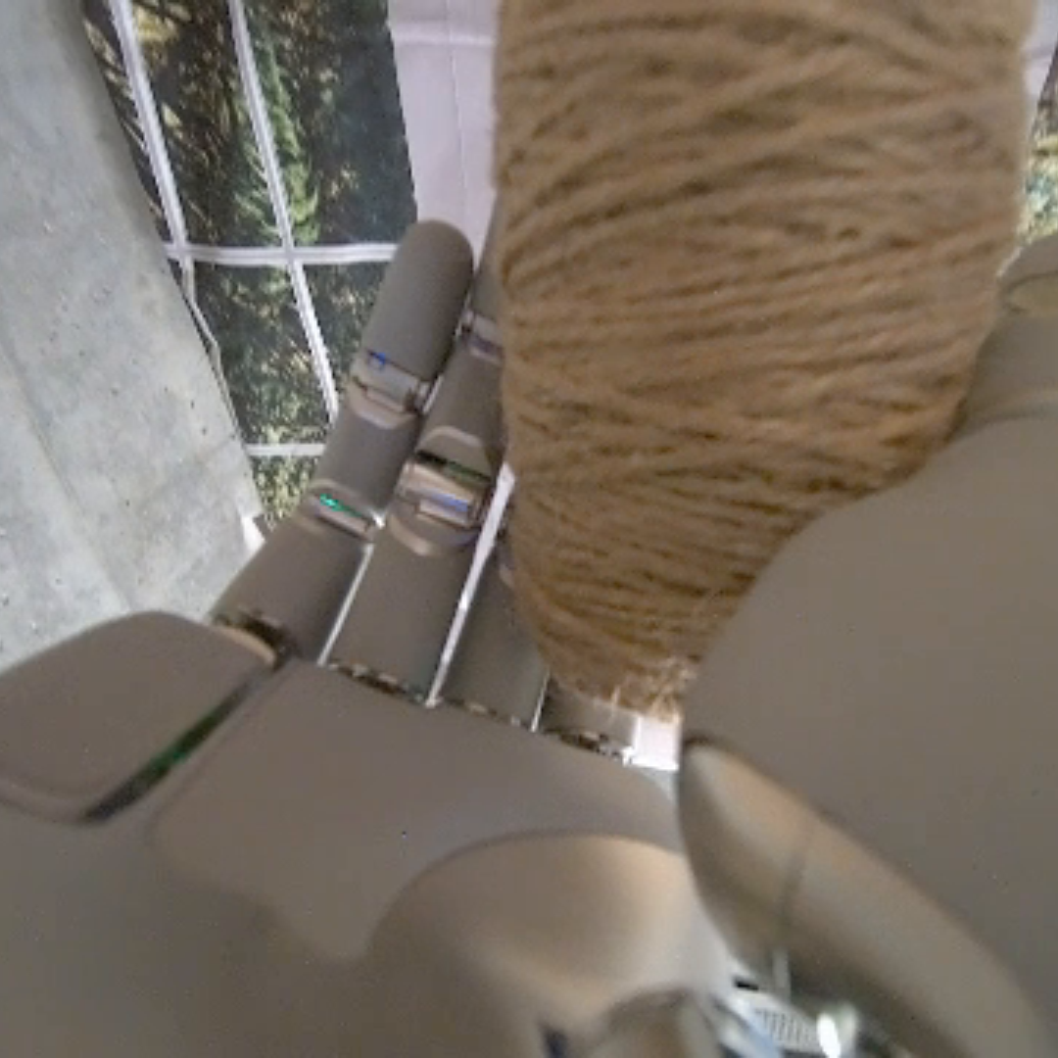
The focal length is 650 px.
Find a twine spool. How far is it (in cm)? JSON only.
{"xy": [762, 148], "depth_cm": 6.0}
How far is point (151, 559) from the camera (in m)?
0.73
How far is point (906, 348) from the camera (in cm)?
6.6
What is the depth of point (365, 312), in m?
0.65
